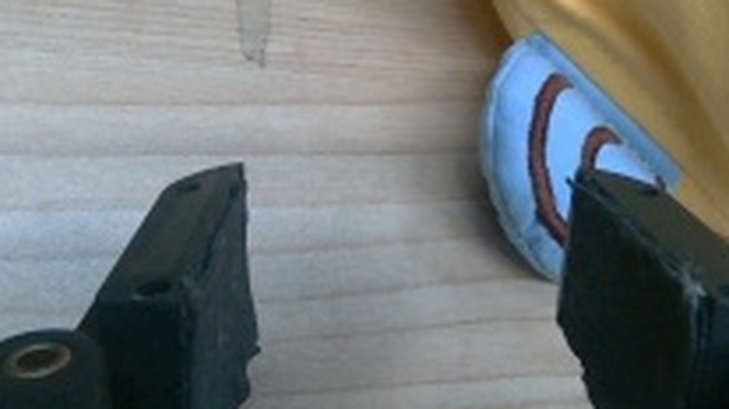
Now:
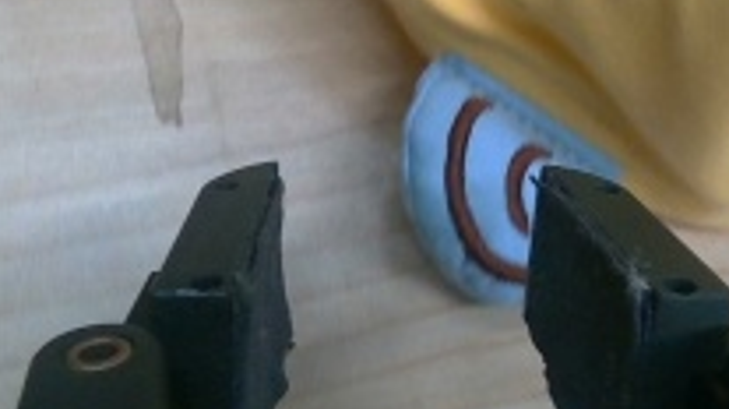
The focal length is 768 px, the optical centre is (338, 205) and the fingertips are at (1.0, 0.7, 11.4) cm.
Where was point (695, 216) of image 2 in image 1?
out of view
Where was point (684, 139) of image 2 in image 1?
out of view
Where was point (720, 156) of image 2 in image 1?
out of view
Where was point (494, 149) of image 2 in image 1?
[573, 123]
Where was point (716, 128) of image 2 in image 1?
out of view
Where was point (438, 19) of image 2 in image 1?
out of view
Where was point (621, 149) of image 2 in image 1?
[683, 149]
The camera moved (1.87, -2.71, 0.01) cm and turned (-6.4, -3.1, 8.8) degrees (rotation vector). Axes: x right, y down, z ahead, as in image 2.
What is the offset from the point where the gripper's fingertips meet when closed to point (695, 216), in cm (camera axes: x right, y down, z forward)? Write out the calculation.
Same point in image 1: out of view, so can't triangulate
Depth: about 14.6 cm
Right of the camera = (x - centre x) * depth / focal length = (695 - 338) * 14.6 / 768 = 6.8 cm
Down from the camera = (y - centre y) * depth / focal length = (216 - 205) * 14.6 / 768 = 0.2 cm
From the fingertips = (right, down, depth) - fingertips = (6.8, 0.2, 14.6) - (1.0, 0.7, 11.4) = (5.8, -0.5, 3.2) cm
Would the fingertips close on that exact spot? no
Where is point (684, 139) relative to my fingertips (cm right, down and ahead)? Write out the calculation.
Same point in image 1: out of view, so can't triangulate
Depth: about 12.6 cm
Right of the camera = (x - centre x) * depth / focal length = (684 - 338) * 12.6 / 768 = 5.7 cm
Down from the camera = (y - centre y) * depth / focal length = (139 - 205) * 12.6 / 768 = -1.1 cm
From the fingertips = (right, down, depth) - fingertips = (5.7, -1.1, 12.6) - (1.0, 0.7, 11.4) = (4.7, -1.8, 1.2) cm
Would the fingertips close on that exact spot? no
